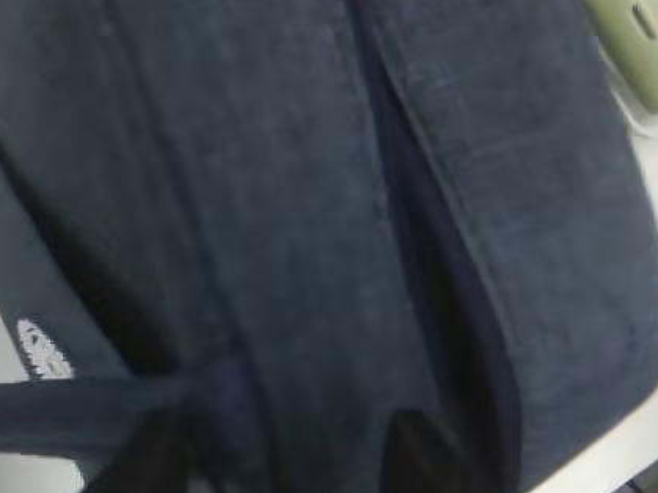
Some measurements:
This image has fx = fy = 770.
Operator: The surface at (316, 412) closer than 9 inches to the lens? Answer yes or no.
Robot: yes
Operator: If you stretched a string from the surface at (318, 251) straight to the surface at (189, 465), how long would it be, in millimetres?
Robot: Just about 40 millimetres.
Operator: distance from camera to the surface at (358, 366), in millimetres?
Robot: Roughly 118 millimetres from the viewpoint.
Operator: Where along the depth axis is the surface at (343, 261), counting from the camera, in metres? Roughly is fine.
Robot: Approximately 0.12 metres.
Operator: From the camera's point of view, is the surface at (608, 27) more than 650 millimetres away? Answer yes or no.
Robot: no
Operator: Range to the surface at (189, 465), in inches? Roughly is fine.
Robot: 5 inches, roughly.
